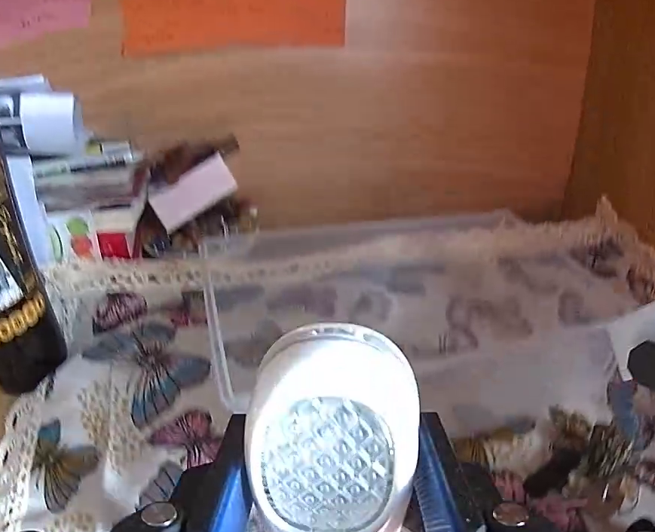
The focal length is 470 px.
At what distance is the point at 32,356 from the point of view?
27.2 centimetres

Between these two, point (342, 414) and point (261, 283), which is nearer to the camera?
point (342, 414)

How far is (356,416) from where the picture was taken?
0.329ft

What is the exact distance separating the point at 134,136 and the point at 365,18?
246 millimetres

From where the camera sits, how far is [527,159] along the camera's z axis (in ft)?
1.710

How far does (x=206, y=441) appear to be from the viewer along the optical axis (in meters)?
0.244

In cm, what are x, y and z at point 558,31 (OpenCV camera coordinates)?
(26.7, -28.3, 44.4)

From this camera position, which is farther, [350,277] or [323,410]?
[350,277]

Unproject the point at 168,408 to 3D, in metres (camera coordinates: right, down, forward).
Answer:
(-0.099, 0.086, 0.265)

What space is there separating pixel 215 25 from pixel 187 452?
35.2cm

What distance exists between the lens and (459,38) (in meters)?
0.431

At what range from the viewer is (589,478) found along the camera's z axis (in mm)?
221

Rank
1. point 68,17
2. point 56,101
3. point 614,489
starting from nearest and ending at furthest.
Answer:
1. point 614,489
2. point 56,101
3. point 68,17

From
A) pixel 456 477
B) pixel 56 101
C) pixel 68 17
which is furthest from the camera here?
pixel 68 17

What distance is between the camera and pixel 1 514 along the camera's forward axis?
0.181m

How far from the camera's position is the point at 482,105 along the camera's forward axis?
47.5 cm

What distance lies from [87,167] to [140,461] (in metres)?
0.211

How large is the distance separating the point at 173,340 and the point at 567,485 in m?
0.280

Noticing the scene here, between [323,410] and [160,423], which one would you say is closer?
[323,410]

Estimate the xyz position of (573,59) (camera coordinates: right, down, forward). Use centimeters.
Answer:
(29.5, -25.8, 46.6)

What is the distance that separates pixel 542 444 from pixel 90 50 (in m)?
0.474

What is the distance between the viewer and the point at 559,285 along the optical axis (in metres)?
0.412
